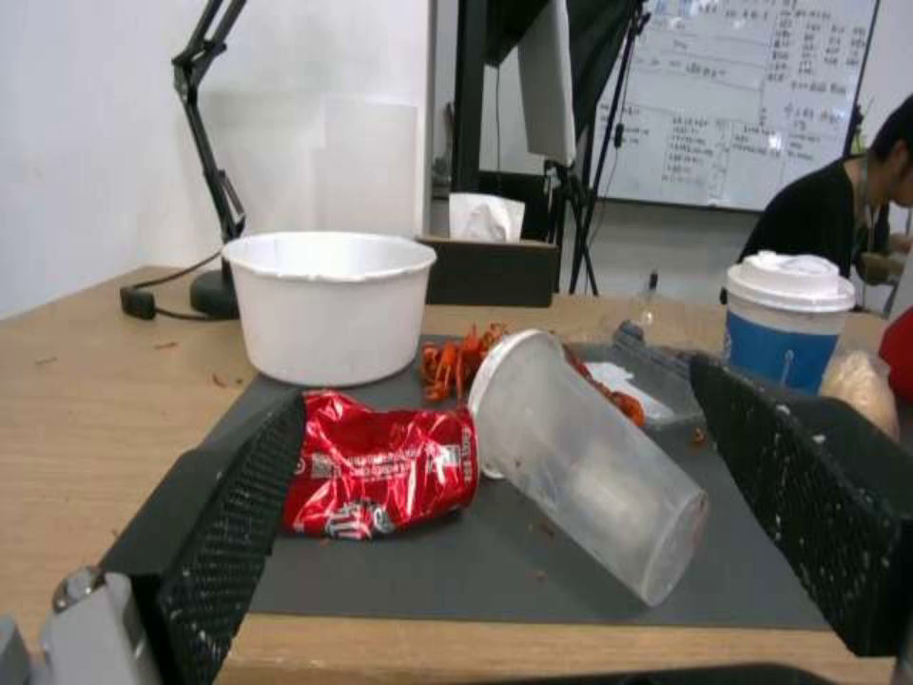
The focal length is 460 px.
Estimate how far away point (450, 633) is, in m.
0.231
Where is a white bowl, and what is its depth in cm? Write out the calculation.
Pixel: (331, 303)
Edges: (240, 309), (422, 309)
Size in the image = 422 - 240 = 182 px
Real size ≈ 18.0 cm
Depth = focal length * real size / size in the image = 460 * 18.0 / 182 = 45.5 cm
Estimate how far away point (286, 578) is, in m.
0.254
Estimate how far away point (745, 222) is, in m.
2.758
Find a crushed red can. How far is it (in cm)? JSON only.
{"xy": [378, 472], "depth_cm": 29.1}
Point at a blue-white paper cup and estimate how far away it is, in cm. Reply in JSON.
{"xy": [790, 303], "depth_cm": 33.5}
